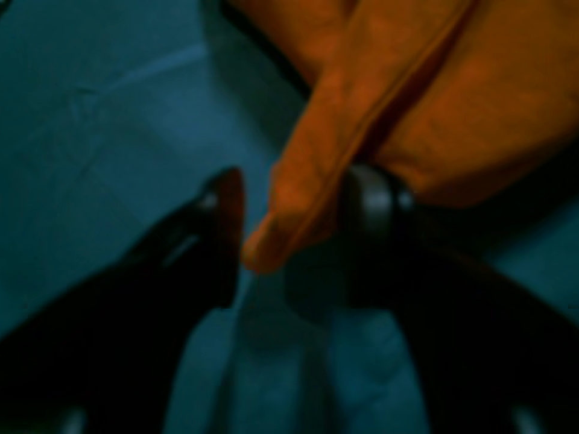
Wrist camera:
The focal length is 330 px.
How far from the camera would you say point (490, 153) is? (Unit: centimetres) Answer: 9.2 cm
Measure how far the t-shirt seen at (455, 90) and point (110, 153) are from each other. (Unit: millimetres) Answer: 202 mm
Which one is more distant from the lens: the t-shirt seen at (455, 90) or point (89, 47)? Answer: point (89, 47)
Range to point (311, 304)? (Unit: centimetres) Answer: 15.9 cm
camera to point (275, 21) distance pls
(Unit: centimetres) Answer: 14.5 cm
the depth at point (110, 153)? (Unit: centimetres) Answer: 21.3 cm
